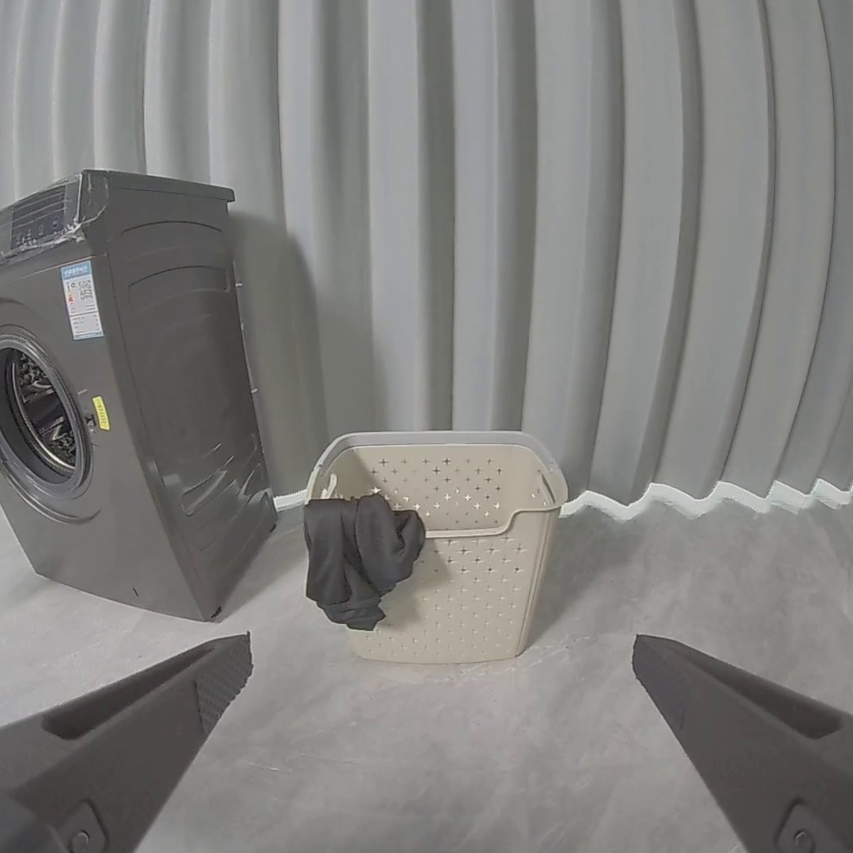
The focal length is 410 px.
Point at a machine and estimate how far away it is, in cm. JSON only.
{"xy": [84, 375], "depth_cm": 52.7}
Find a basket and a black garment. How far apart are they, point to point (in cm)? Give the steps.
Basket: pixel (488, 494), depth ≈ 82.0 cm
Black garment: pixel (365, 545), depth ≈ 53.1 cm
Difference in the image plane ≈ 19.9 cm
Depth difference = 82.0 − 53.1 = 28.9 cm
Straight-line distance = √(difference in the image plane² + depth difference²) = √(19.9² + 28.9²) = 35.1 cm
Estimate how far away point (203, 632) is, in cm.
74.3
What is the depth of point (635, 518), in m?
1.107
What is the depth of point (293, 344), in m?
1.070
